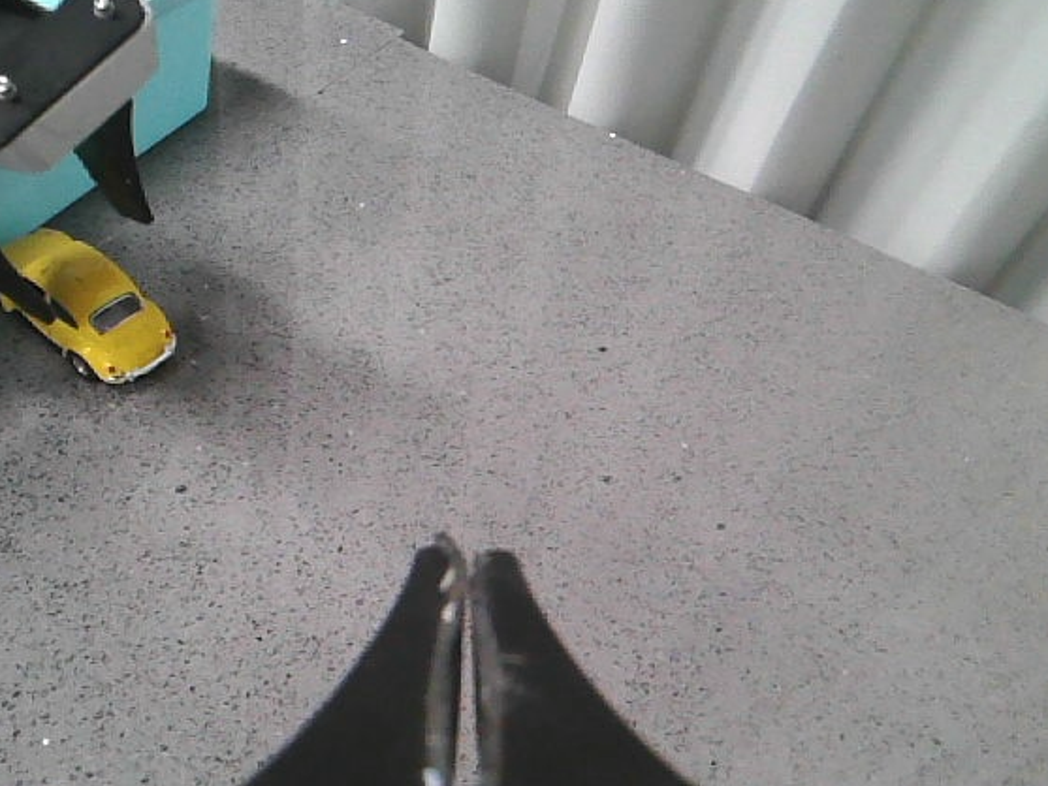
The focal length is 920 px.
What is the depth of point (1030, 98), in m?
0.535
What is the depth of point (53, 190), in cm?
49.8
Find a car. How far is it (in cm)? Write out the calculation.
Location: (113, 333)
Edge pixels: (53, 341), (118, 265)
Size in the image = √((118 − 53)² + (341 − 265)²) = 100 px
Actual size ≈ 4.7 cm
Depth = focal length × actual size ÷ size in the image = 920 × 4.7 ÷ 100 = 43.2 cm
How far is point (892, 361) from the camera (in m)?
0.551
